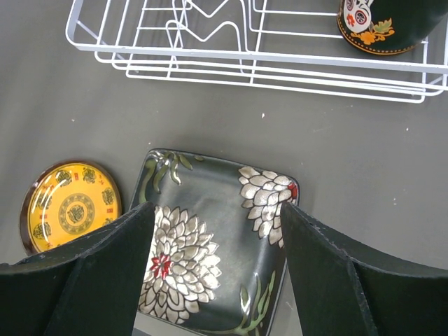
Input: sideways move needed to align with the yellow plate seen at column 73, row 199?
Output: 203 millimeters left
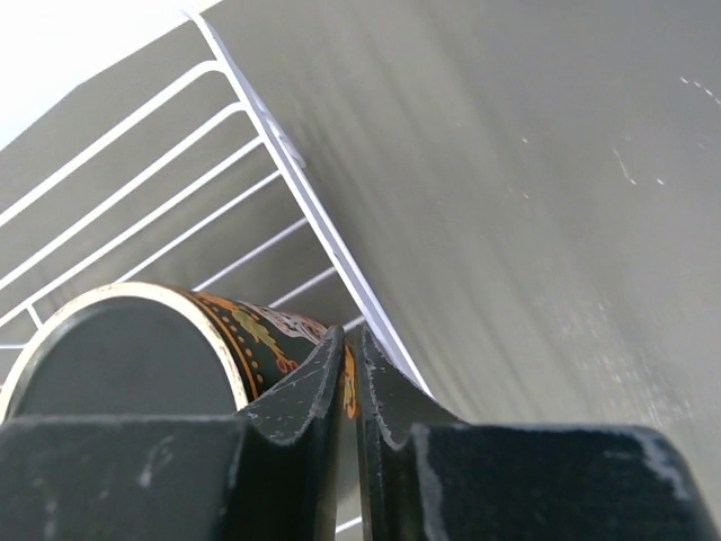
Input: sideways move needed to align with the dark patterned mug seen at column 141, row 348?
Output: 63 millimeters left
